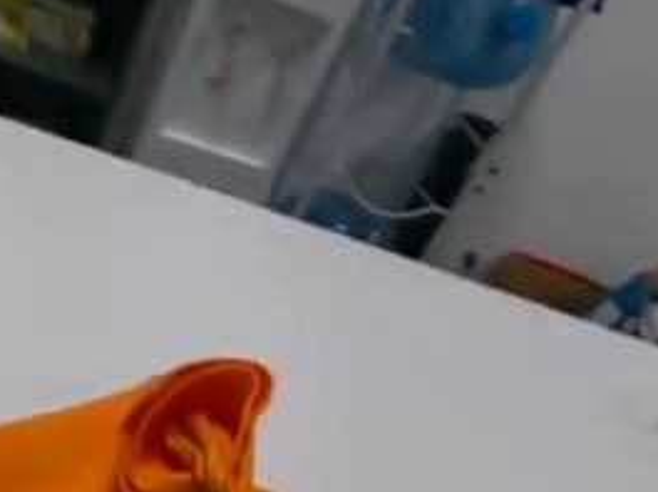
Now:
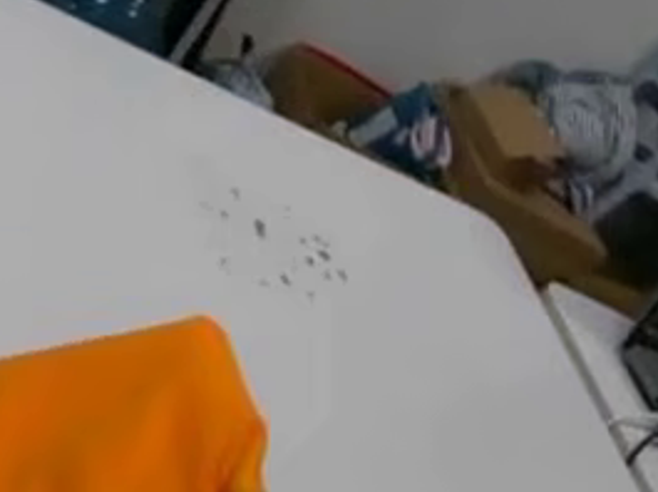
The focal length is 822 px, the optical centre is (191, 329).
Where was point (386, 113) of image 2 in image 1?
[607, 305]
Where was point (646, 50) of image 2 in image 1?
out of view
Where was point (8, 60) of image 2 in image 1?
[456, 320]
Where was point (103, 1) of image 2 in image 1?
hidden
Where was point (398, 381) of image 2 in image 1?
out of view
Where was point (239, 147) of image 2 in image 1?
[613, 364]
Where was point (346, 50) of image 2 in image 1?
[558, 253]
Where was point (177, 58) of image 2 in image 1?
hidden
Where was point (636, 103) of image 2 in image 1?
out of view
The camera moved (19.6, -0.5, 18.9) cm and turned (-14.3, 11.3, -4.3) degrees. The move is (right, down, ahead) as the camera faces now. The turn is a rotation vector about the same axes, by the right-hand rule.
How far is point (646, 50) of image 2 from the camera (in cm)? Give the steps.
In image 1: out of view, so can't triangulate
Estimated depth ≈ 222.5 cm
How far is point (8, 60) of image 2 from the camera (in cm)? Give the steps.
In image 1: (456, 320)
Lens distortion: small
With the camera's turn undone = (456, 320) rotated by (14.3, -11.3, 4.3) degrees = (298, 128)
Shift in x = 298 - 8 = 290 px
Pixels from centre = 298 - 191 = 107 px
Depth = (focal length × move right - pixels from centre × move ahead) / shift = (822 × 19.6 - 107 × 18.9) / 290 = (16111.2 - 2022.3) / 290 = 14088.9 / 290 = 48.6 cm
